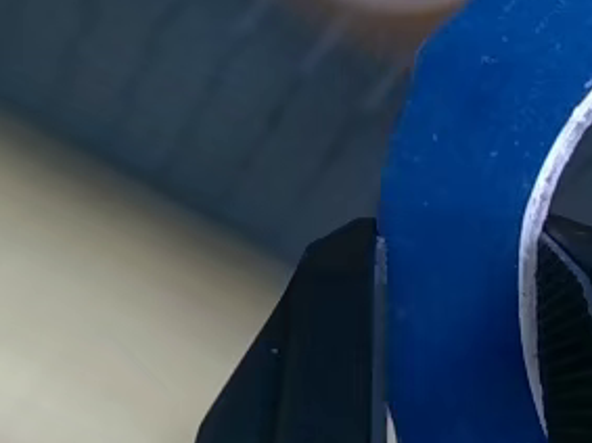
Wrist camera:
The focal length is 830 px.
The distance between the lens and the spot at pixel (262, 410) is 6.7 centimeters.
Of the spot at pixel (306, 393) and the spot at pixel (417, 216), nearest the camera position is the spot at pixel (306, 393).
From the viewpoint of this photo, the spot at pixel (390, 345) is 9.4 centimeters away.
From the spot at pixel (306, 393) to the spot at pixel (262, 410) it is 0.4 centimeters.
